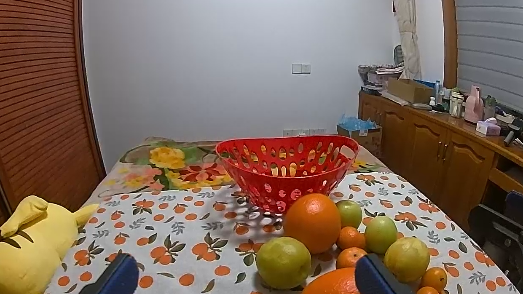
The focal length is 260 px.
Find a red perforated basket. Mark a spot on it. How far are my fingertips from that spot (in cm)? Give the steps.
Where the fingertips would meet: at (247, 248), depth ≈ 13.1 cm
Red perforated basket: at (272, 183), depth ≈ 36.1 cm
Forward = object depth - fingertip depth = 36.1 - 13.1 = 23.0 cm
Right of the fingertips ≈ 3.4 cm
Down from the fingertips ≈ -3.1 cm
Straight-line distance = sqrt(forward^2 + right^2 + down^2) = sqrt(23.0^2 + 3.4^2 + (-3.1)^2) = 23.5 cm
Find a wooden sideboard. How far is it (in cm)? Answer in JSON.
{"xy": [459, 168], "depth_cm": 111.4}
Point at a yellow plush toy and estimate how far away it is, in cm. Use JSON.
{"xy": [31, 244], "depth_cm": 48.0}
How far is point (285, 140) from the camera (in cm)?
55.5
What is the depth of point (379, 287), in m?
0.085
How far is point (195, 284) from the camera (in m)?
0.304
